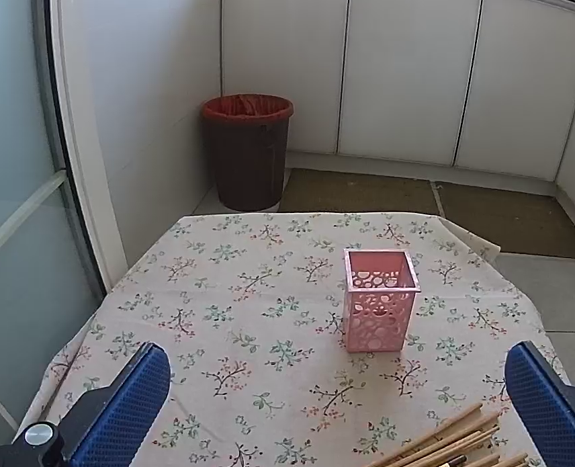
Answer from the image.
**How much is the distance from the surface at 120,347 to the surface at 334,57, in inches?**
It's about 41.4 inches.

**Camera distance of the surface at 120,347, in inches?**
Approximately 18.7 inches.

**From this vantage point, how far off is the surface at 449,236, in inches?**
It's about 25.7 inches away.

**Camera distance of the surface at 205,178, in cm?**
The camera is 130.1 centimetres from the surface at 205,178.

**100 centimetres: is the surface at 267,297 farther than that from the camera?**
No

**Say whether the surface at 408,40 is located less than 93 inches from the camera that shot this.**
Yes

